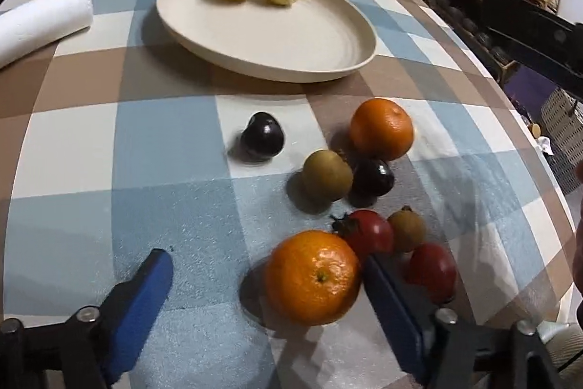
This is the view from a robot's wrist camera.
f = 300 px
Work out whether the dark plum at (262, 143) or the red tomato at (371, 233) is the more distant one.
The dark plum.
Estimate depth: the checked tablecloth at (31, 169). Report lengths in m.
0.14 meters.
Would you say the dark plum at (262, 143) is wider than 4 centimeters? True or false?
False.
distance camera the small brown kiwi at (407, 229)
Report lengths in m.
0.16 meters.
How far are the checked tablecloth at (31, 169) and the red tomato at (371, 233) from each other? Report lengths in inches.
8 inches.
